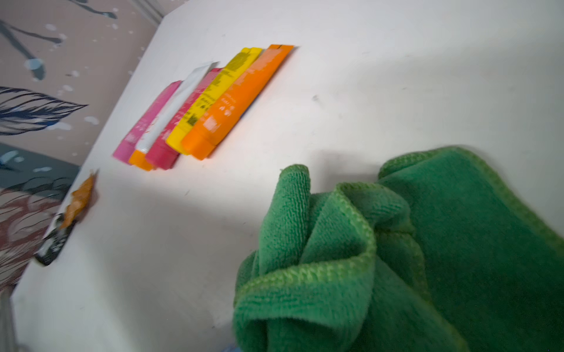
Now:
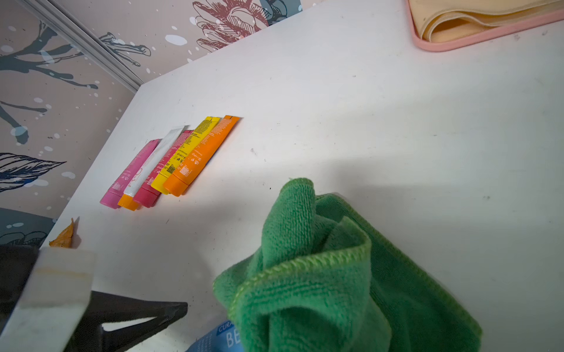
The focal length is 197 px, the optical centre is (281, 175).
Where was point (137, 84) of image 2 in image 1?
[160, 15]
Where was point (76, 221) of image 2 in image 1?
[95, 173]
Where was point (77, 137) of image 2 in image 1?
[99, 78]
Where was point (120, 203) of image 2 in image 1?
[131, 159]
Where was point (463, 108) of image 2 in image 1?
out of view
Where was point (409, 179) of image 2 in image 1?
out of view
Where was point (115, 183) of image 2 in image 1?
[129, 134]
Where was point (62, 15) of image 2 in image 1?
out of view
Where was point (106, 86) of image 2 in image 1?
[126, 16]
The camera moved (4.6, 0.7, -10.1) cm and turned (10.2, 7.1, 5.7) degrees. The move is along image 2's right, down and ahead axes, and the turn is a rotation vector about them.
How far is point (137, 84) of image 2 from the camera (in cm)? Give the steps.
Match in image 1: (160, 15)
Lens distortion: small, but non-square pixels can throw off triangulation
Depth by eye ≈ 67.2 cm
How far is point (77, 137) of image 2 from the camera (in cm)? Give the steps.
Match in image 1: (99, 78)
Lens distortion: small, but non-square pixels can throw off triangulation
Depth by eye ≈ 58.2 cm
